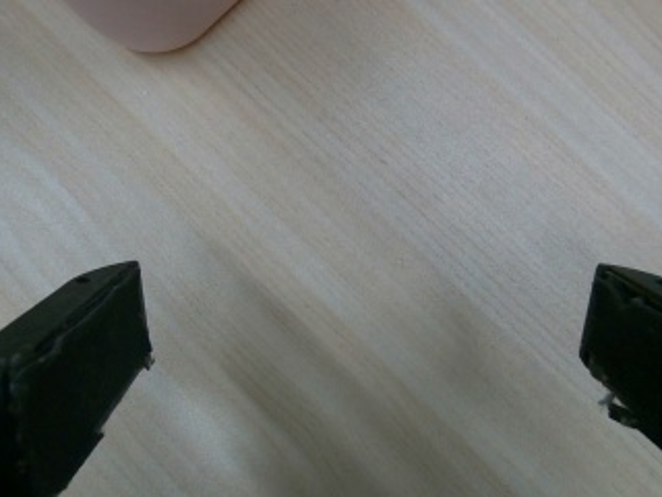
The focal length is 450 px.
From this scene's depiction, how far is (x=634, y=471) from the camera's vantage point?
11.9 centimetres

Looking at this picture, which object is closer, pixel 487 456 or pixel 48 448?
pixel 48 448

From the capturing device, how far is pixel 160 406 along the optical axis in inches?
4.70

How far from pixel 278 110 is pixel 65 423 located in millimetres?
96

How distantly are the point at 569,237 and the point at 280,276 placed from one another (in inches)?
3.22

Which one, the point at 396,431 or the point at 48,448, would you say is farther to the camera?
the point at 396,431

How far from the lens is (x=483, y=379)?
12.2 centimetres

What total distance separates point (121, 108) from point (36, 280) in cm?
5.4

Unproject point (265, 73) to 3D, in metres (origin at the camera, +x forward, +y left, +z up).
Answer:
(0.132, 0.019, 0.051)

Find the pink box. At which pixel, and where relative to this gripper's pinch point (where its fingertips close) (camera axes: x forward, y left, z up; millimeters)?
[156,21], offset (20, 59, 74)

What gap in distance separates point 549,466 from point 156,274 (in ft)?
0.386

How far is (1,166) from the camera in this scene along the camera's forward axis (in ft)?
0.416

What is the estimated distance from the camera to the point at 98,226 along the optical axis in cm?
12.5

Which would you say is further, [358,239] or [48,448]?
[358,239]

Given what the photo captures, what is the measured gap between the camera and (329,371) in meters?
0.121

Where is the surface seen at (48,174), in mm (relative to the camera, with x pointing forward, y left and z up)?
(127, 81, 21)

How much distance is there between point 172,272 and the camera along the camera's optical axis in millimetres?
124

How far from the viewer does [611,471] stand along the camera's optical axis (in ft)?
0.391
